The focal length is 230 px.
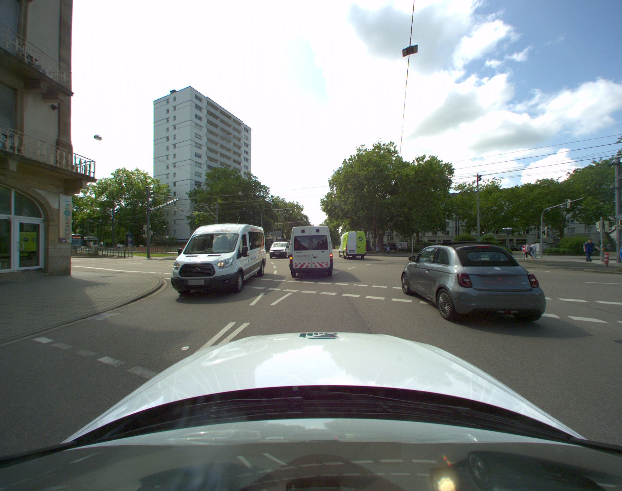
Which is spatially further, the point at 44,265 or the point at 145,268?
the point at 145,268

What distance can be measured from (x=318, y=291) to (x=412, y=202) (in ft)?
112

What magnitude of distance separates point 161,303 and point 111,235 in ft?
228

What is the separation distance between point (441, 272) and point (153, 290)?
893 cm

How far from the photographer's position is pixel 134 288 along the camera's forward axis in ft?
27.3

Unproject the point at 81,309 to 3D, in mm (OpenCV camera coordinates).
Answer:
(-5841, 1612, 5815)

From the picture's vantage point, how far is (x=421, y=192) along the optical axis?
37.5 meters

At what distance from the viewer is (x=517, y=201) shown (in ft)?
186

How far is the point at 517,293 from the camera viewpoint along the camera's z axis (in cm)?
396

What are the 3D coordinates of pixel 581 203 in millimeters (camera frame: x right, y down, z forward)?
(61212, -9133, 53553)

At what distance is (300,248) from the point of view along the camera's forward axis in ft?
41.4

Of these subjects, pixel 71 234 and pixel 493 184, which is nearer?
pixel 71 234

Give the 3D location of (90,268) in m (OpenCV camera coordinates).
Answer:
(-16.58, 1.75, 17.14)

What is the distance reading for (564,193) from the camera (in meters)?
55.8

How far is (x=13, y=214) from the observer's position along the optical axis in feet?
30.3

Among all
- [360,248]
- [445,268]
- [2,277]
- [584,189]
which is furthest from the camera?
[584,189]

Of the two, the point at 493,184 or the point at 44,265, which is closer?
the point at 44,265

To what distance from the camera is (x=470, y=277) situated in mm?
4163

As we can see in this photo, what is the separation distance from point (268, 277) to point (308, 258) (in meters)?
2.15

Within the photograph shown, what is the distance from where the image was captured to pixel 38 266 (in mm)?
10368

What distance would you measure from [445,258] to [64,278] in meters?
14.4

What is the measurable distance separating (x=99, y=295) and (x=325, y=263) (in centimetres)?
773

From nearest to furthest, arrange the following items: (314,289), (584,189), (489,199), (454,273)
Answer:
(454,273) → (314,289) → (584,189) → (489,199)
